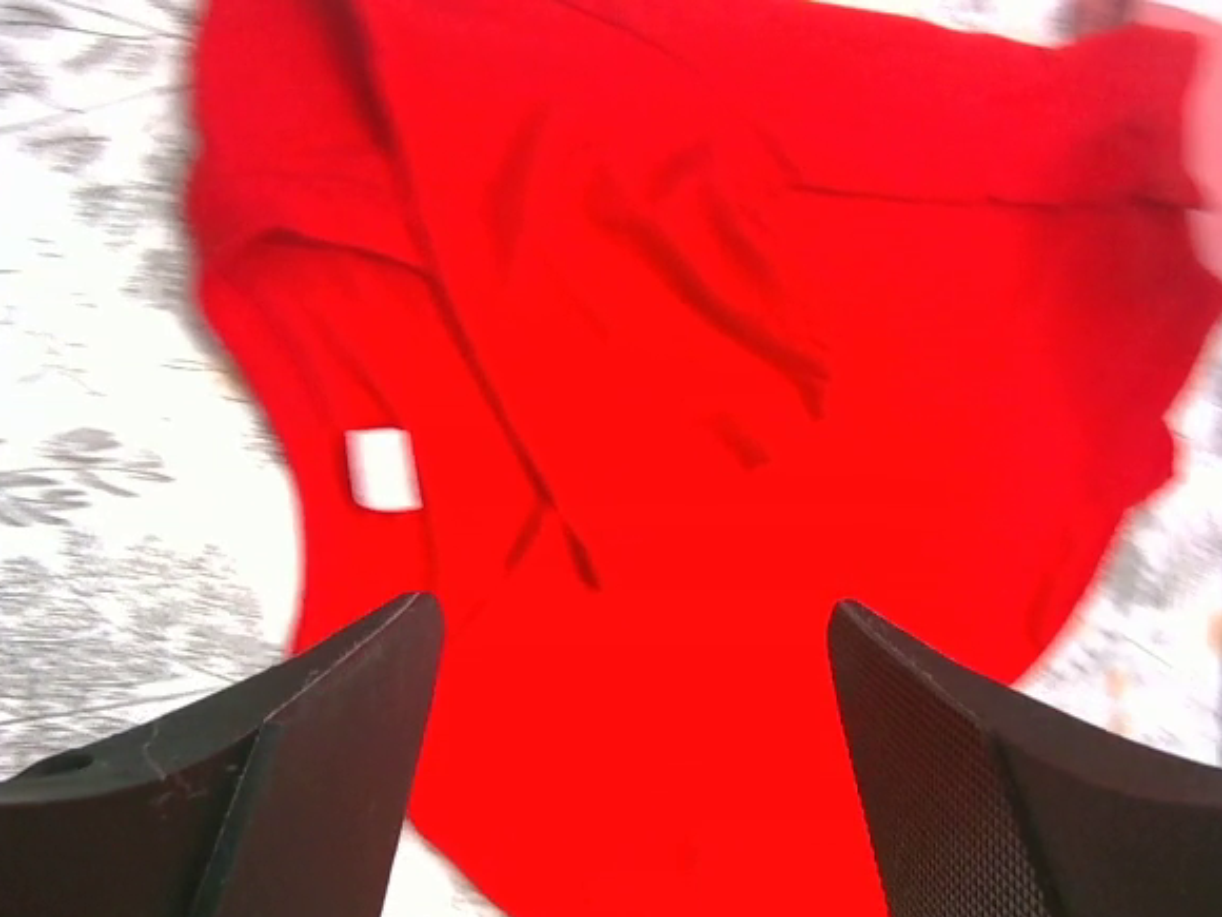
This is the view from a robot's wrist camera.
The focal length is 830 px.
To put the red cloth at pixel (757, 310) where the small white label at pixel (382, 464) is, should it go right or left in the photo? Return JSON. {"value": "left"}
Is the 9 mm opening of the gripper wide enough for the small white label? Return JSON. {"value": false}
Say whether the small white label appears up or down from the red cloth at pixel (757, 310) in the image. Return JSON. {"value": "down"}
